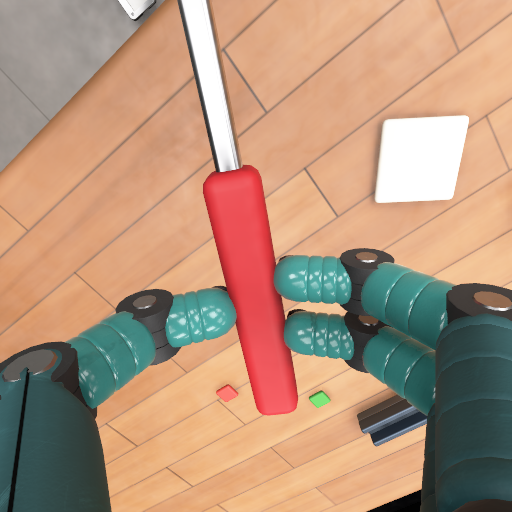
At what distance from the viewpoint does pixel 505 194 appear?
16.13 inches

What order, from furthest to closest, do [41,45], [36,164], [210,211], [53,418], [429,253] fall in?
1. [41,45]
2. [429,253]
3. [36,164]
4. [210,211]
5. [53,418]

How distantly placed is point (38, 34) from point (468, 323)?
139.7 cm

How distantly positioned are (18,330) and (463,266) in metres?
0.683

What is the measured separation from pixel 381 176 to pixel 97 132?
0.350 metres

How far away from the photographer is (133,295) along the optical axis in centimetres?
10.7

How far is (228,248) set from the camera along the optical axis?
9.8cm

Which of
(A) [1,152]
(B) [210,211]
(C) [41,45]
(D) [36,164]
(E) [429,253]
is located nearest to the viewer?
(B) [210,211]

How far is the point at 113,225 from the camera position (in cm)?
42.6

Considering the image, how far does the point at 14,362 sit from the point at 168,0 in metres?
0.391

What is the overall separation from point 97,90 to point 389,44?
1.084 ft

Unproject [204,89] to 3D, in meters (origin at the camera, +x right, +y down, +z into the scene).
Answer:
(-0.014, -0.045, 0.084)

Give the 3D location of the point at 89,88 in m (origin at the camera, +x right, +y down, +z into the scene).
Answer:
(-0.191, -0.193, 0.361)

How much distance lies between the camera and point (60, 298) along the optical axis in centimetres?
47.3

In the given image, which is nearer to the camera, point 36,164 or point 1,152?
point 36,164

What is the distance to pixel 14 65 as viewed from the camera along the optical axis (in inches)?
40.90

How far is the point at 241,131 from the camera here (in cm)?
37.8

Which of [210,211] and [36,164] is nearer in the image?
[210,211]

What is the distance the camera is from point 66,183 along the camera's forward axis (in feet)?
1.322

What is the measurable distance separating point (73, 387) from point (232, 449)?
2.092 feet

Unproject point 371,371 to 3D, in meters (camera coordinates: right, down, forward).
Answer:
(0.036, 0.036, 0.099)

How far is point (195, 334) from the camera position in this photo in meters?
0.102
